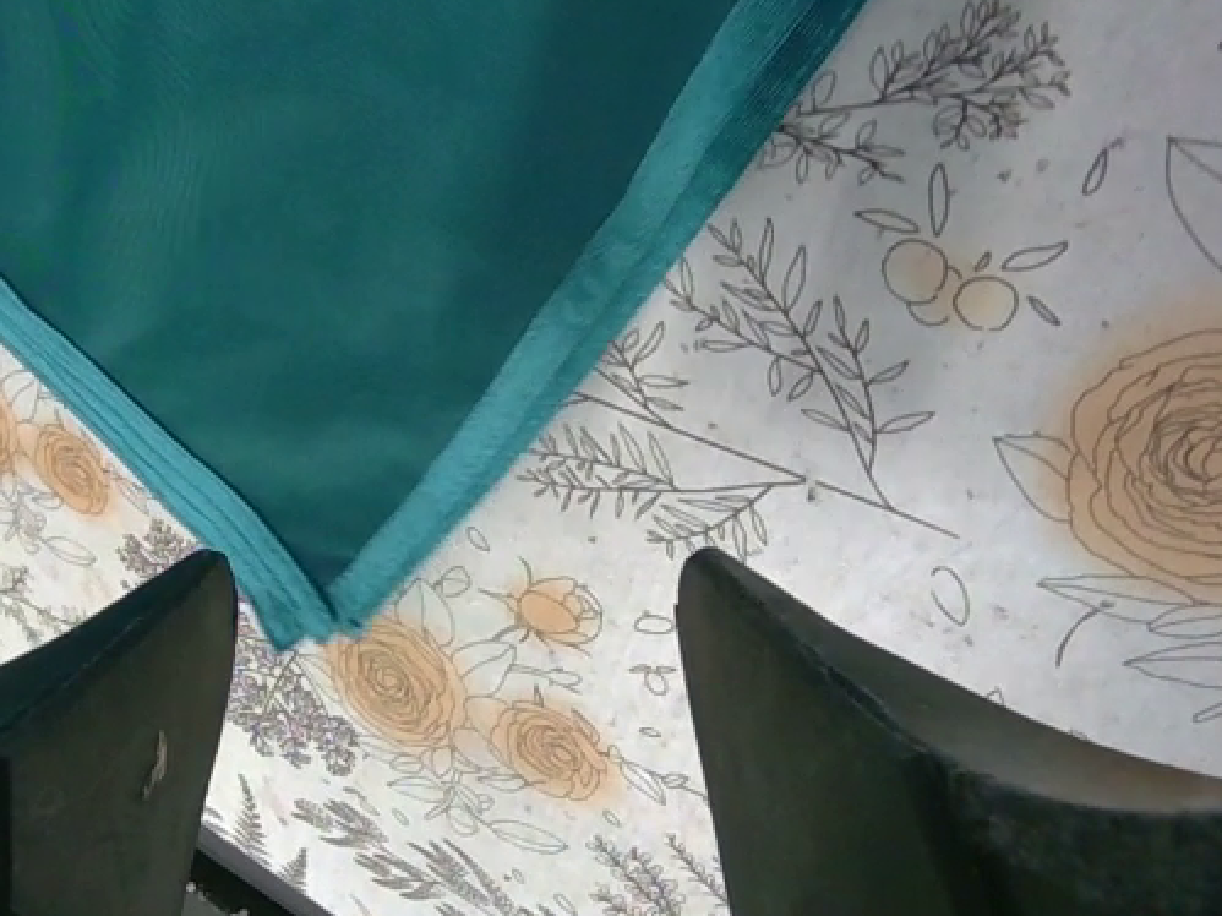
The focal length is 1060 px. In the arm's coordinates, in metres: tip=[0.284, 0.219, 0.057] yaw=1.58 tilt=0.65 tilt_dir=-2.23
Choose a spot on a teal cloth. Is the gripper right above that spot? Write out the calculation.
Teal cloth: pixel (295, 116)
Spot straight below the gripper: (610, 422)
Gap right in the picture ≈ -0.065 m
Gap up in the picture ≈ 0.048 m
Picture right, in the arm's axes = (cos(yaw), sin(yaw)) = (cos(1.58), sin(1.58)) = (-0.009, 1.000)
Picture up, in the arm's axes = (-sin(yaw), cos(yaw)) = (-1.000, -0.009)
Move = gap right × picture right + gap up × picture up = -0.065 × (-0.009, 1.000) + 0.048 × (-1.000, -0.009) = (-0.047, -0.065) m
Goal = tip + move = (0.284, 0.219) + (-0.047, -0.065) = (0.237, 0.154) m
Distance to move = √((-0.047)² + (-0.065)²) = 0.080 m
Lined up (within 0.02 m)? 0.080 ≥ 0.02, so no
